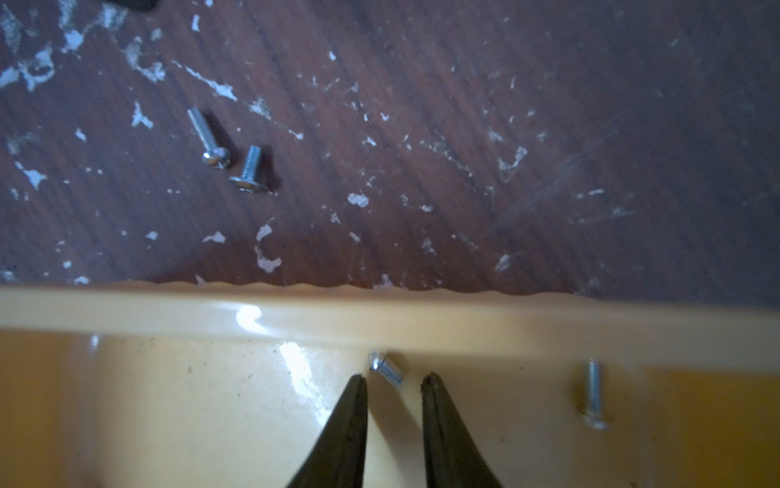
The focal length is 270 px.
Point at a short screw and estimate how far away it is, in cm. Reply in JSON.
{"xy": [248, 184], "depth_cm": 9.7}
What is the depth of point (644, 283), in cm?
8.8
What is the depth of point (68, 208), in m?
0.115
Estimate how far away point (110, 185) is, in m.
0.112
